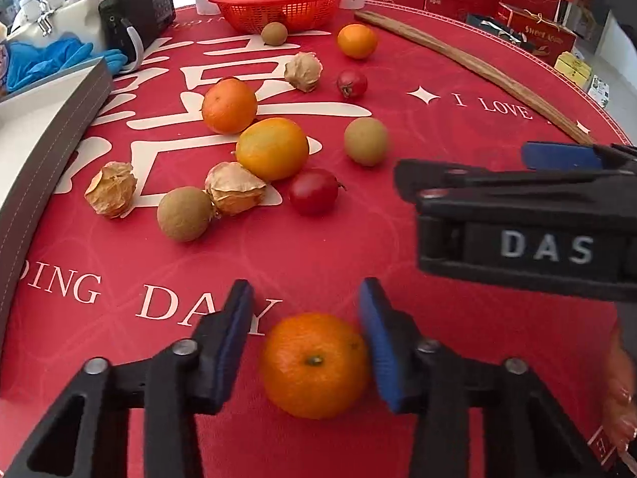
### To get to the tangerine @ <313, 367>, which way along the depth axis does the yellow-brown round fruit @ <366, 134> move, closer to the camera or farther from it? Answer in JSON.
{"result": "closer"}

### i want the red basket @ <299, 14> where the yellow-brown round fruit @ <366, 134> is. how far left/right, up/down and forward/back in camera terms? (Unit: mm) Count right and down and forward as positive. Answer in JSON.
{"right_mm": 38, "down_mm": 163, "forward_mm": -113}

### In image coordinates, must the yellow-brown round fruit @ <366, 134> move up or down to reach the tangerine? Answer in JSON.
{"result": "down"}

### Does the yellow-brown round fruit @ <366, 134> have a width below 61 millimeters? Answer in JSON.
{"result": true}

